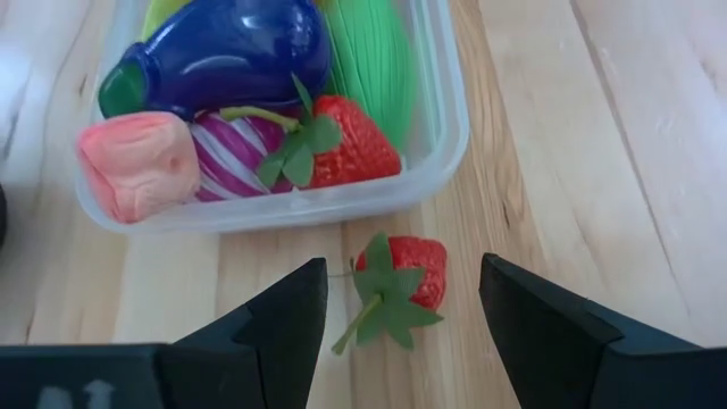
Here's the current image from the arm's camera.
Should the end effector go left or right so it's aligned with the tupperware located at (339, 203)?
Left.

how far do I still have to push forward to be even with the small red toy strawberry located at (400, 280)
0.012 meters.

